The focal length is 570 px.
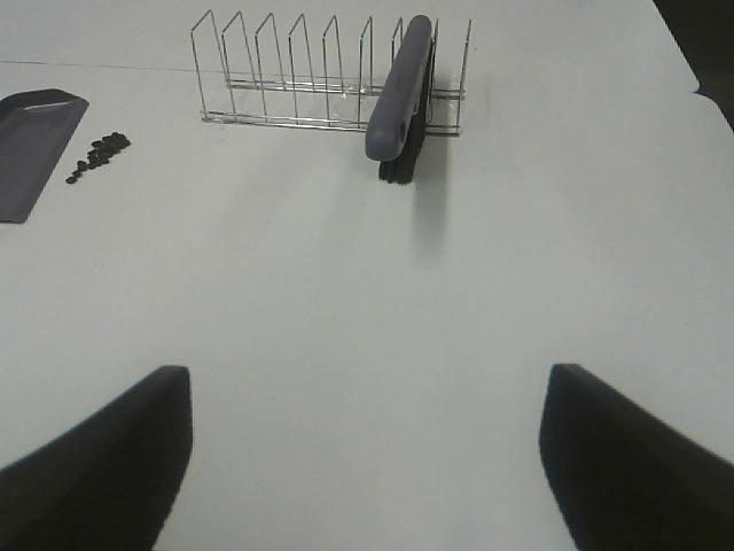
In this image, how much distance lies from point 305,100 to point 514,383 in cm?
43.2

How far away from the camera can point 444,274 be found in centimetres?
49.1

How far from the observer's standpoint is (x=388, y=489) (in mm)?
364

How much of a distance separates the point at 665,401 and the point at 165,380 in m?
0.396

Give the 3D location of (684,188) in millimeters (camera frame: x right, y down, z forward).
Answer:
(310, -65, 568)

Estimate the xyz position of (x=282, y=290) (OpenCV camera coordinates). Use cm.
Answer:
(-7.1, 3.0, 47.9)

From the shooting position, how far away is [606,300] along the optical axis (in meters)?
0.470

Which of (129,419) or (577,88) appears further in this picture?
(577,88)

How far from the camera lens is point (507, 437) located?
1.272ft

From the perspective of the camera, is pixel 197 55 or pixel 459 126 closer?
pixel 459 126

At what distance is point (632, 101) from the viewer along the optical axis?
68.1 cm

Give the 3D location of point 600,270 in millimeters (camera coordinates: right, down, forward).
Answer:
(199, 13, 493)

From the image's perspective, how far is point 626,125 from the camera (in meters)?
0.647

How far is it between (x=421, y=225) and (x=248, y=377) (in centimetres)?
21.4

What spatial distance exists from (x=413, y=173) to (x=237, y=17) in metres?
0.432

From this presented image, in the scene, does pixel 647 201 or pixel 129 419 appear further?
pixel 647 201

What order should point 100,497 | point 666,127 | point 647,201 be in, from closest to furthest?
point 100,497 < point 647,201 < point 666,127

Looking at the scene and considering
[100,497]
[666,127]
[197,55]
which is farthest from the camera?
[197,55]

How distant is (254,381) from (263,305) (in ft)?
0.234

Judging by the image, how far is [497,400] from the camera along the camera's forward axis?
0.407 m

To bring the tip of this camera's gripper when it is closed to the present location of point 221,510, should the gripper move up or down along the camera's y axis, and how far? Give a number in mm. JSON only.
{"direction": "down", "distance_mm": 125}

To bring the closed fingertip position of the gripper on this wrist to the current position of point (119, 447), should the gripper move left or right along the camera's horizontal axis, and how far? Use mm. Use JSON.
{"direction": "left", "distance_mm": 38}

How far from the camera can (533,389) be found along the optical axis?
412mm

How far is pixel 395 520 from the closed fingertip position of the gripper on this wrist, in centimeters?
26.5

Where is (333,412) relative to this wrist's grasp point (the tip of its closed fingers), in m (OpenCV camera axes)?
(-0.024, 0.078, 0.280)

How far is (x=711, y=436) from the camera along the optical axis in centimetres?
38.8

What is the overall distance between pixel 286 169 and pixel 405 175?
0.124m
